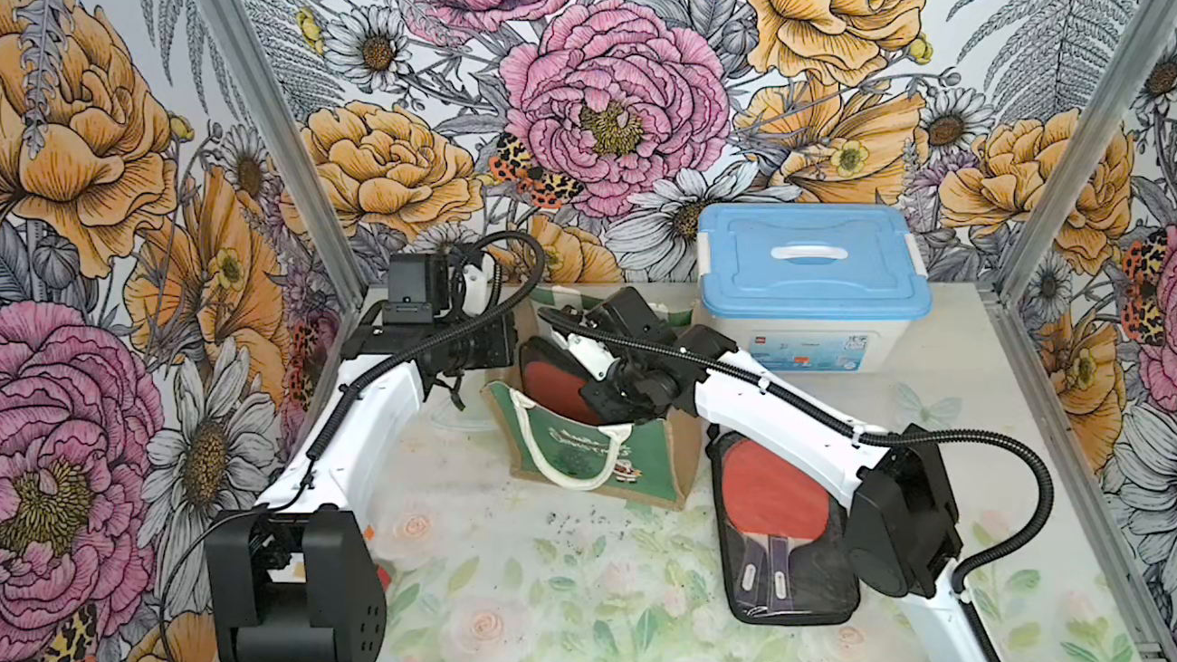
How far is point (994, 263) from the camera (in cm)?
125.5
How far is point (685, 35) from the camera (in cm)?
94.1
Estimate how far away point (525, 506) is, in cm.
97.6
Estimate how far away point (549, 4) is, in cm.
90.8
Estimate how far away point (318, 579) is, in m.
0.452
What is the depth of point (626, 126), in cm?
104.4
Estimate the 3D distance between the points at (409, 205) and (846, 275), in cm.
71.8
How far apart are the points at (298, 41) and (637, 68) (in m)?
0.462
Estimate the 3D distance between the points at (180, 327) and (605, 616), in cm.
62.0
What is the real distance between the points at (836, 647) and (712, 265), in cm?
53.9
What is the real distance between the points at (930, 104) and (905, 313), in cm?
31.8
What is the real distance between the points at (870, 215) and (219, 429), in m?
0.993
